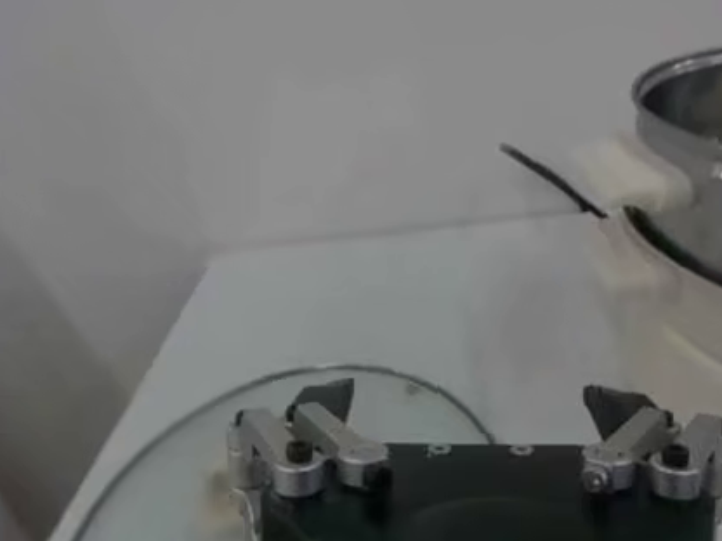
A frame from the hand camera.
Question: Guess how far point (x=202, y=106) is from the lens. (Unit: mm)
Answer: 631 mm from the camera.

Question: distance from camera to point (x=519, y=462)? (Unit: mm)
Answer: 157 mm or so.

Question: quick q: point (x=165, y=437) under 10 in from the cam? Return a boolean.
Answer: False

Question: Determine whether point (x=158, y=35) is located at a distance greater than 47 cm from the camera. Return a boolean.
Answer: True

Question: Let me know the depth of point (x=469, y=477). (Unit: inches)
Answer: 5.9 in.

